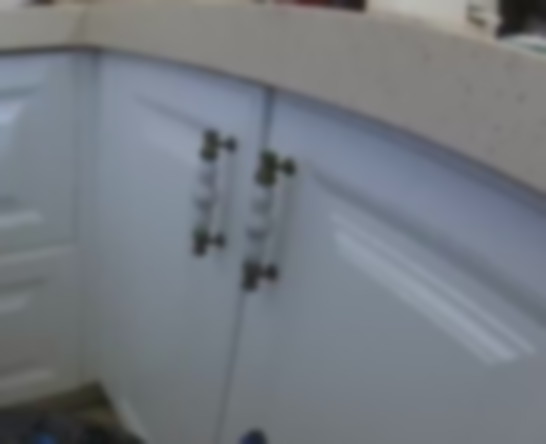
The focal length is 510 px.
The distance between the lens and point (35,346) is 80 cm.
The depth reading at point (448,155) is 28 cm.
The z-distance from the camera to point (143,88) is 58 cm.
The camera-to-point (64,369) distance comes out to 86 cm.
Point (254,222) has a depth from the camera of 40 cm.
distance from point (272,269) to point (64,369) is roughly 62 cm
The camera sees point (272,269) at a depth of 43 cm.
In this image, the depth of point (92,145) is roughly 73 cm.
